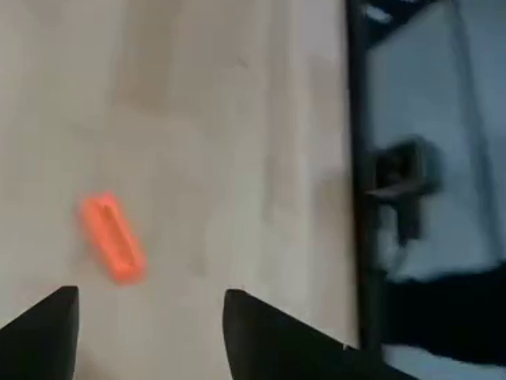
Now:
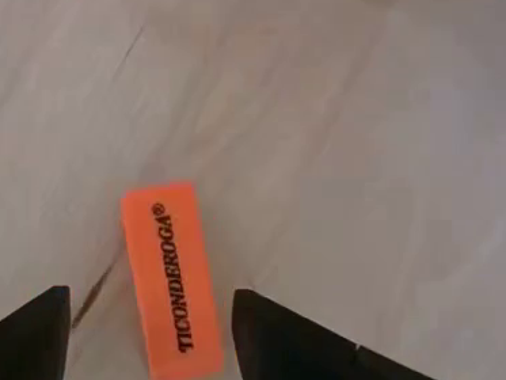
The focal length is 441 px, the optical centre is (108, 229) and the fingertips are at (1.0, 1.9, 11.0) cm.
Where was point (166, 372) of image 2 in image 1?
[119, 281]
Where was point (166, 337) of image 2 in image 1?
[116, 263]
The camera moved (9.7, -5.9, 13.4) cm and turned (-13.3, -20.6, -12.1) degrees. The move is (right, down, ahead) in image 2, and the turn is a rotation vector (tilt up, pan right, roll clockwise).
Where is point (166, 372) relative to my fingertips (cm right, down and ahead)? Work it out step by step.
In image 1: (119, 281)
Lens distortion: small
Without the rotation = (119, 281) rotated by (13.3, 20.6, 12.1) degrees = (285, 197)
Disparity in y = 197 − 372 = -175 px
Pixels from centre = 197 − 229 = -32 px
Depth = (focal length × move down − pixels from centre × move ahead) / disparity = (441 × (-5.9) − (-32) × 13.4) / (-175) = (-2601.9 − (-428.8)) / (-175) = -2173.1 / (-175) = 12.4 cm
Right of the camera = (x − centre x) × depth / focal length = (166 − 108) × 12.4 / 441 = 1.6 cm
Down from the camera = (y − centre y) × depth / focal length = (372 − 229) × 12.4 / 441 = 4.0 cm
From the fingertips = (right, down, depth) − fingertips = (1.6, 4.0, 12.4) − (1.0, 1.9, 11.0) = (0.6, 2.1, 1.4) cm
Between the fingers? no
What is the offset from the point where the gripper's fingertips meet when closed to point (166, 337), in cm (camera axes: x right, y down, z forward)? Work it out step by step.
In image 1: (116, 263)
Lens distortion: small
Without the rotation = (116, 263) rotated by (13.3, 20.6, 12.1) degrees = (287, 177)
Disparity in y = 177 − 337 = -160 px
Pixels from centre = 177 − 229 = -52 px
Depth = (focal length × move down − pixels from centre × move ahead) / disparity = (441 × (-5.9) − (-52) × 13.4) / (-160) = (-2601.9 − (-696.8)) / (-160) = -1905.1 / (-160) = 11.9 cm
Right of the camera = (x − centre x) × depth / focal length = (166 − 108) × 11.9 / 441 = 1.6 cm
Down from the camera = (y − centre y) × depth / focal length = (337 − 229) × 11.9 / 441 = 2.9 cm
From the fingertips = (right, down, depth) − fingertips = (1.6, 2.9, 11.9) − (1.0, 1.9, 11.0) = (0.6, 1.0, 0.9) cm
Between the fingers? maybe
